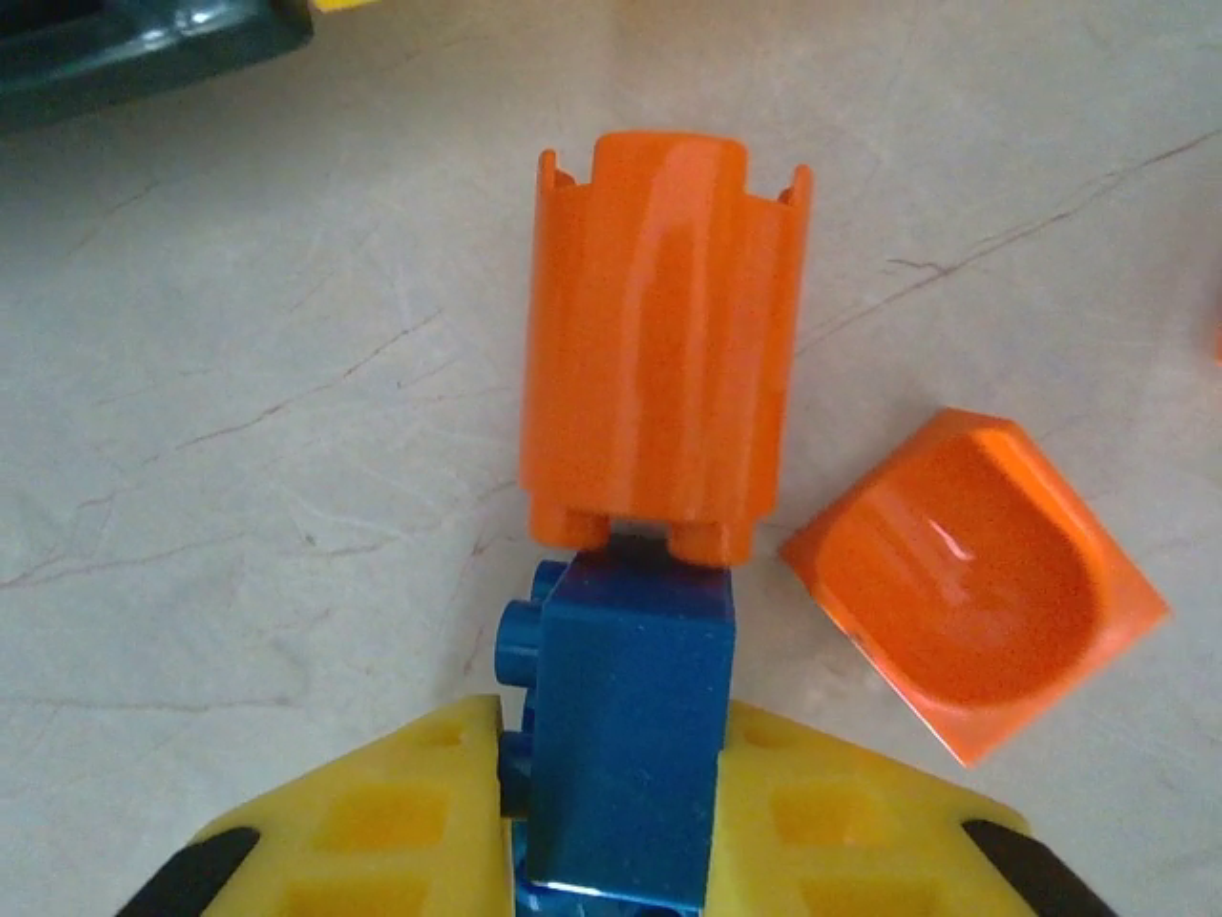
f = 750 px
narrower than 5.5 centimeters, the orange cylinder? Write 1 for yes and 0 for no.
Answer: 1
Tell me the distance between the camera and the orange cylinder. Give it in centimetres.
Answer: 7.5 centimeters or so.
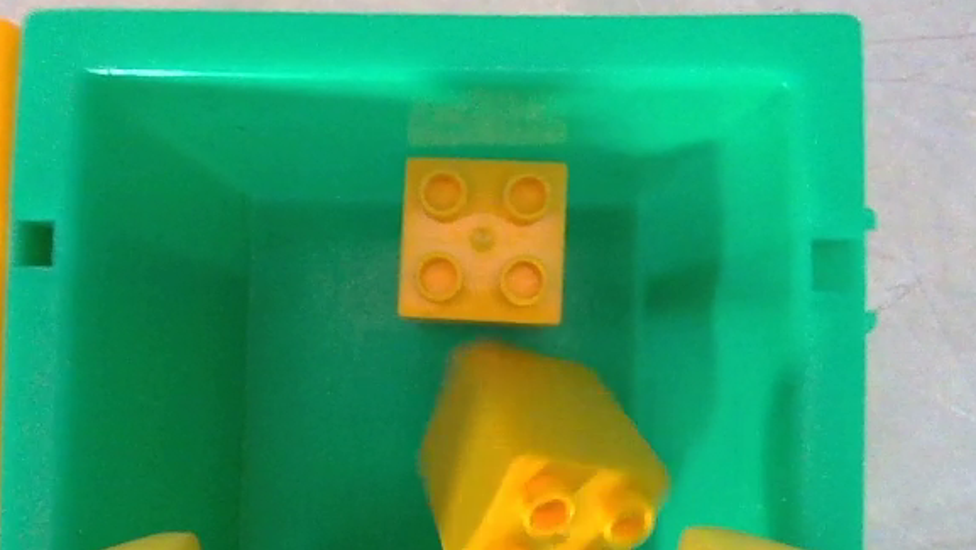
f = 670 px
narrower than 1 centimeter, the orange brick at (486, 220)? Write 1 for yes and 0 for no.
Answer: 0
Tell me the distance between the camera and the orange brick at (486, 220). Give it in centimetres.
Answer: 12.6 centimeters or so.
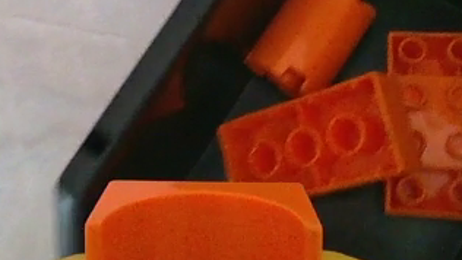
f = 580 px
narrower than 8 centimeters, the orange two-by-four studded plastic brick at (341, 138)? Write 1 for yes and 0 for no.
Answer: 1
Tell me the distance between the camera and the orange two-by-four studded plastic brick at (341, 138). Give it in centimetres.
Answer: 18.7 centimeters or so.
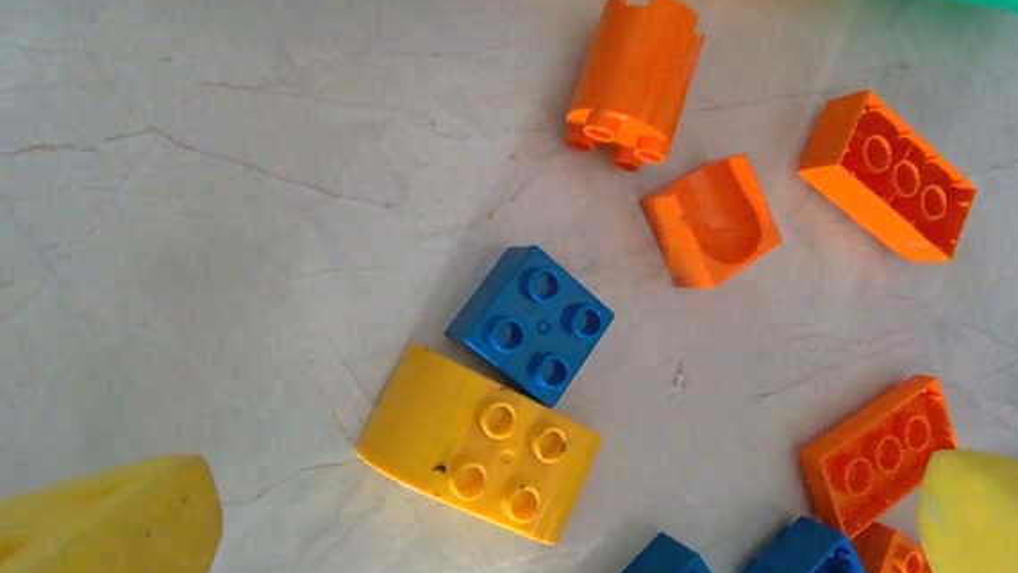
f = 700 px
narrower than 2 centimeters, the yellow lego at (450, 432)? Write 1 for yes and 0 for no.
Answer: 0
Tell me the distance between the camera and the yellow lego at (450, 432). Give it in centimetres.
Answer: 17.3 centimeters or so.
